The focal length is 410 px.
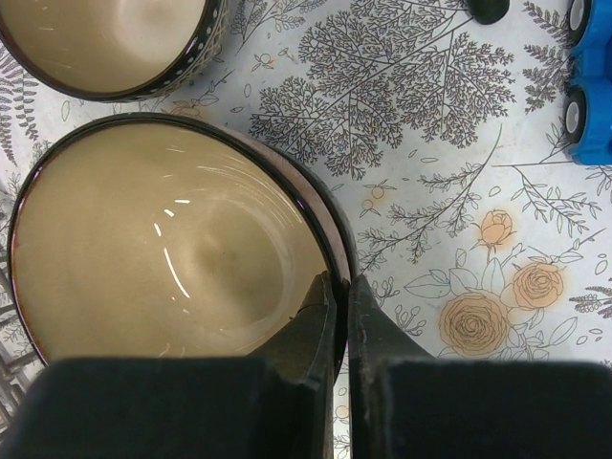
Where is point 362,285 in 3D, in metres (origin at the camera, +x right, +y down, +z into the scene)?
(0.018, 0.018, 0.129)

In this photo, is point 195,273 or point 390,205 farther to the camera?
point 390,205

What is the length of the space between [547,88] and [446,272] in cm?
11.0

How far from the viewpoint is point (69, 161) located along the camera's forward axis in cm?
15.1

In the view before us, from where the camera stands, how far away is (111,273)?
184 mm

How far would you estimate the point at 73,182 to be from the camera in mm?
159

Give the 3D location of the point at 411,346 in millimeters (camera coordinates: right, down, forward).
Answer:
(21, 24, 81)

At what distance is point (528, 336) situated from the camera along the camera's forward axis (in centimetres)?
22.1

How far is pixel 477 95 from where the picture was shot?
210 millimetres

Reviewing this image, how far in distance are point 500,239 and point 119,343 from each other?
0.194m

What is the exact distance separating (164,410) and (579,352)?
0.829ft

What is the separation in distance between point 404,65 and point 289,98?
0.066 meters

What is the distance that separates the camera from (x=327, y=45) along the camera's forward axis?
0.225m

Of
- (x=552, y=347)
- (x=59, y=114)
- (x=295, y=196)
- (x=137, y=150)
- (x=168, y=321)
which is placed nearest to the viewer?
(x=295, y=196)

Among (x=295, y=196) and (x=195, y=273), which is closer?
(x=295, y=196)

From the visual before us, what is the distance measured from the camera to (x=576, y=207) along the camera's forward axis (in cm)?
20.6

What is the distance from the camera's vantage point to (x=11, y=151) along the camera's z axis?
27.9 cm
